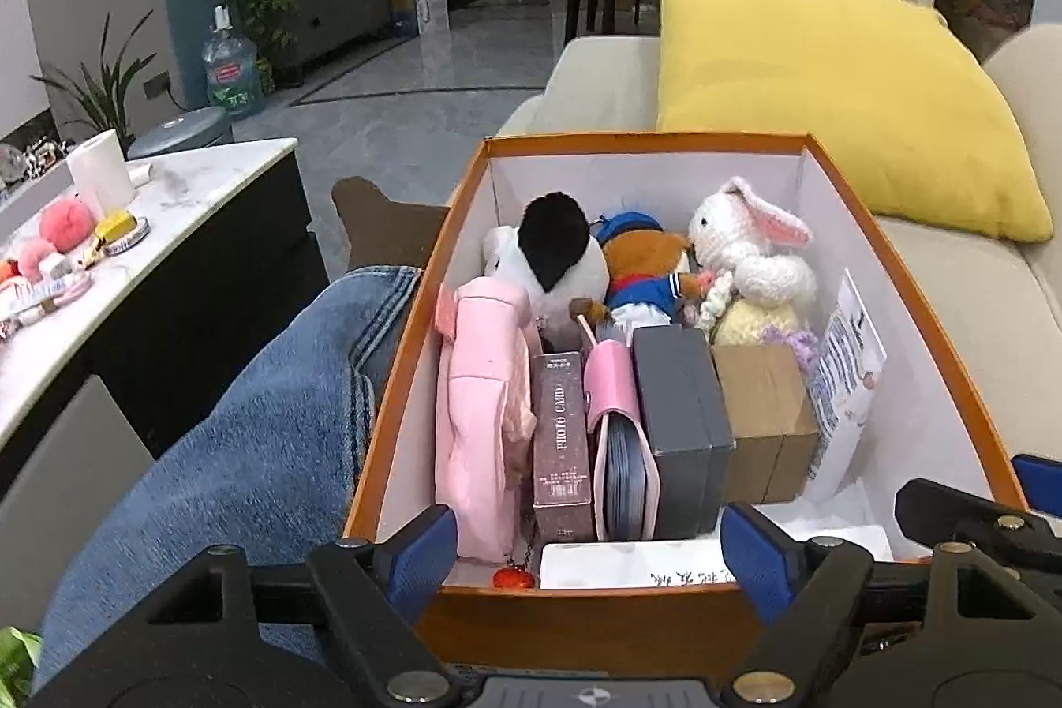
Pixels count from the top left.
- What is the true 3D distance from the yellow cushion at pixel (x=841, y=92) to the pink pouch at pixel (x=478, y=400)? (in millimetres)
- Close to 481 mm.
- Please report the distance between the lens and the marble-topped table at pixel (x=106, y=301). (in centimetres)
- It's roughly 47.3 cm from the lens.
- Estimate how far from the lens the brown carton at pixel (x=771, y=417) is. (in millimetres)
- Roughly 250 mm.
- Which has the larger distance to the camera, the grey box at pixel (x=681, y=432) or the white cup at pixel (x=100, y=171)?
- The white cup sits farther back.
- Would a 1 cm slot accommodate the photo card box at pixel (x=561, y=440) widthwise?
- nope
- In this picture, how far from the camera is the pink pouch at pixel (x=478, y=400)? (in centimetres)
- It's about 23.1 cm away.
